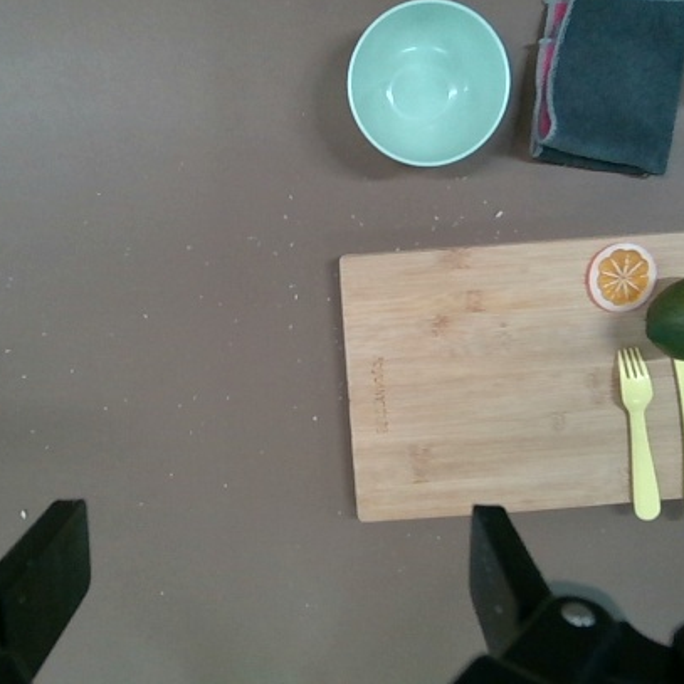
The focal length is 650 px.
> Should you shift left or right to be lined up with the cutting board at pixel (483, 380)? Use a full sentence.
In the photo, the cutting board at pixel (483, 380) is found to the right of the gripper.
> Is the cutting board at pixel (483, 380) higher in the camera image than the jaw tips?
Yes.
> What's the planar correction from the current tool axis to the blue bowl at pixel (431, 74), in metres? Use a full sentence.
In the gripper's own frame, pointing the fingers straight at the blue bowl at pixel (431, 74) calls for a shift of 0.095 metres to the right and 0.183 metres up.
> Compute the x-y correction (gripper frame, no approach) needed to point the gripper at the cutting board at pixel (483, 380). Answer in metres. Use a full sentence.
The sideways and vertical offset from the gripper's axis to the cutting board at pixel (483, 380) is 0.146 metres to the right and 0.068 metres down.
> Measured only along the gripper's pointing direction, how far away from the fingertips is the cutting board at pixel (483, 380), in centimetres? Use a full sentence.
The gripper's remaining advance to be level with the cutting board at pixel (483, 380) is 38.4 centimetres.
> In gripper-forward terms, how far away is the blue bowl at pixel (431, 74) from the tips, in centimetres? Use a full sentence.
In the pointing direction, the distance still to close between the jaws and the blue bowl at pixel (431, 74) is 37.2 centimetres.
